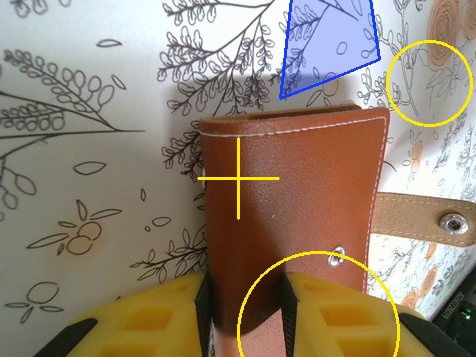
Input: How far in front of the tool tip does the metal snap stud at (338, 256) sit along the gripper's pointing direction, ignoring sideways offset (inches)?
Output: 0.6 inches
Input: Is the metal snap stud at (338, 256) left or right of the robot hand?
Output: right
